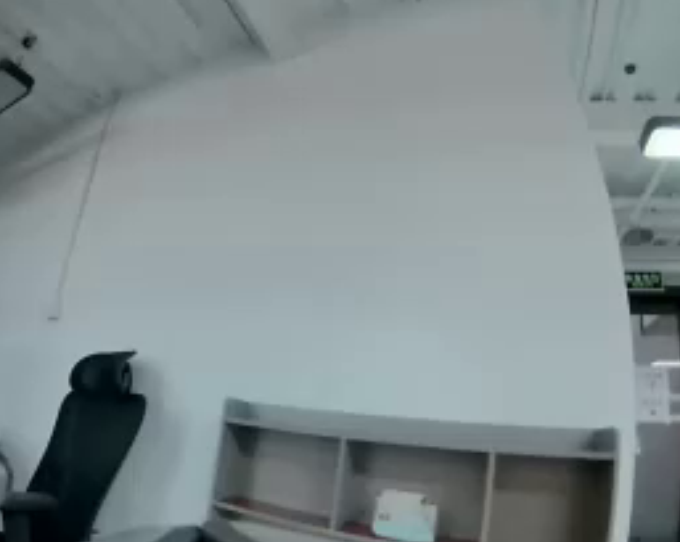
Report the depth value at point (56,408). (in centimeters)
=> 119.7
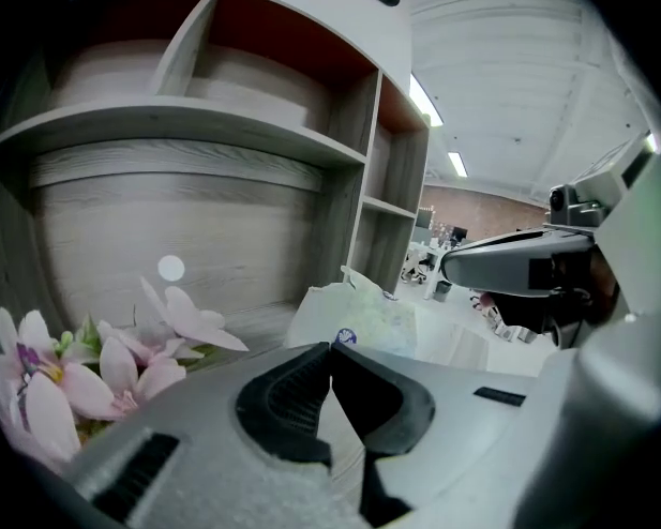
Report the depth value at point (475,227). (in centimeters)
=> 352.6
